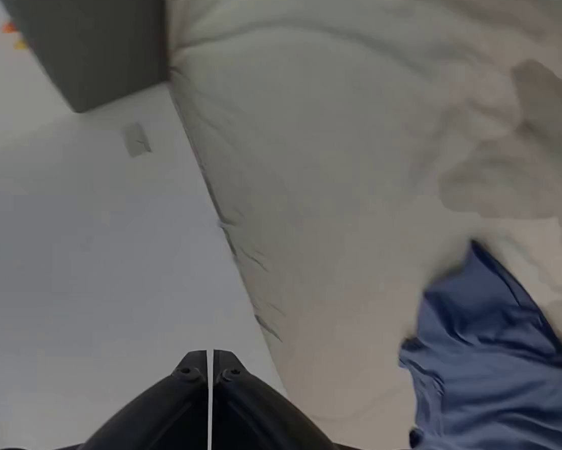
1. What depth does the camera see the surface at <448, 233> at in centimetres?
Its depth is about 29.5 centimeters.
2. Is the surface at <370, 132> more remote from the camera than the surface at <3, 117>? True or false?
False
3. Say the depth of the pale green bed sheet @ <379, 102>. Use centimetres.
30.4 centimeters, roughly.
